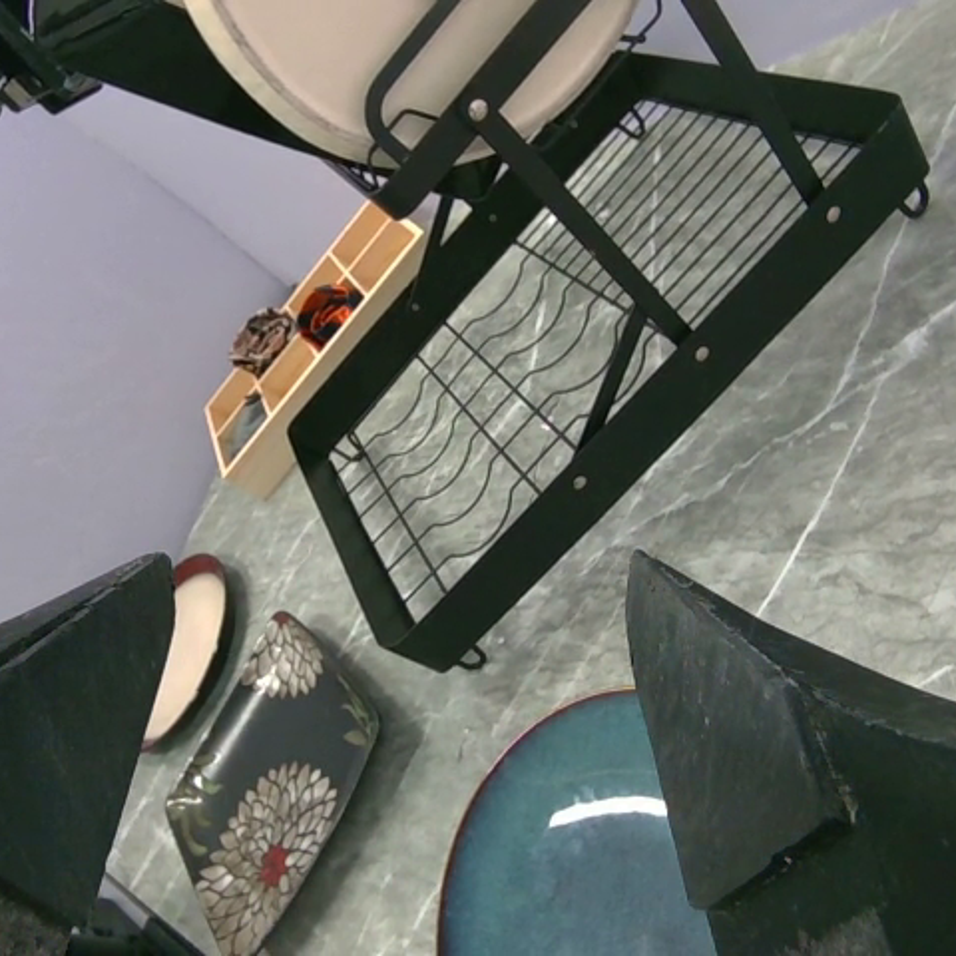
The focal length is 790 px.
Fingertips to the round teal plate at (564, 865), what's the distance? About 0.304 m
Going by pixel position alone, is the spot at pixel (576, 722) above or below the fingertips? Below
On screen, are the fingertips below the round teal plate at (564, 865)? No
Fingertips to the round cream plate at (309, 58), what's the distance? About 0.236 m
